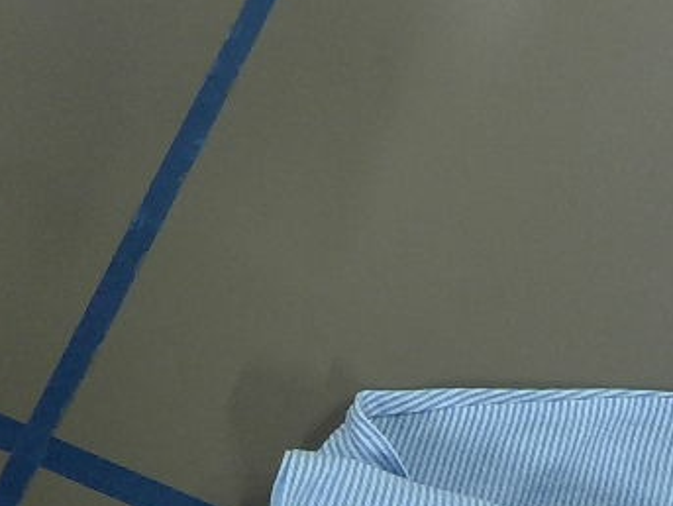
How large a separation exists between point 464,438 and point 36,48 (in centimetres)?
20.5

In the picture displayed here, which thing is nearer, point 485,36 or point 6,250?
point 6,250

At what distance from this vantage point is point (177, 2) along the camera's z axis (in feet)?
1.11

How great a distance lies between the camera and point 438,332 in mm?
319

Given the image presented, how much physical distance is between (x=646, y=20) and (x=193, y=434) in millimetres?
229

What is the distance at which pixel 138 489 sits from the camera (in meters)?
0.30

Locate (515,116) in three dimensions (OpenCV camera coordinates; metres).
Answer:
(0.067, -0.051, 0.336)

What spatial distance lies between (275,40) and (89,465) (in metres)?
0.16

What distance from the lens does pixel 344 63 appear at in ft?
1.11

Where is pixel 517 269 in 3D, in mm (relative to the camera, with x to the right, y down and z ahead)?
(65, 6, 325)

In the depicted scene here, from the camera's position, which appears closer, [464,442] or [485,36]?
[464,442]

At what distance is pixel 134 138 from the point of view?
0.33 m

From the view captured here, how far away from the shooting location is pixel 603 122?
33.7cm

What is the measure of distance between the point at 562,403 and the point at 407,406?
5.4 centimetres

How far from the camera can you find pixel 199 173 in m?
0.33

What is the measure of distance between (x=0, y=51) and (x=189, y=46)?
66 mm

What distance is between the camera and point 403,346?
0.32 m

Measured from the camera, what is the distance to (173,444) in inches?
12.15

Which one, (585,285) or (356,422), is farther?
(585,285)

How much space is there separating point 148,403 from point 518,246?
0.14 m

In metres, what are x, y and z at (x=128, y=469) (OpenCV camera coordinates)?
(-0.067, 0.070, 0.307)
